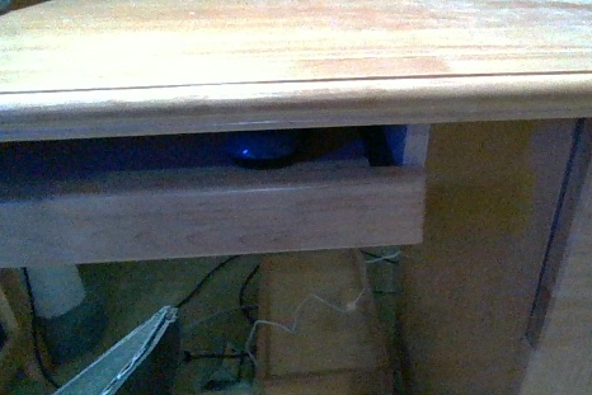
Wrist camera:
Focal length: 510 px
**Question:** By how much, and which way, is the mouse near (x=263, y=147) off to the side of the gripper?
**Answer:** Left 2.1 inches.

**Question:** How far must the end effector move forward until its tips are level with the mouse near (x=263, y=147)?
**Answer:** 7.7 inches.

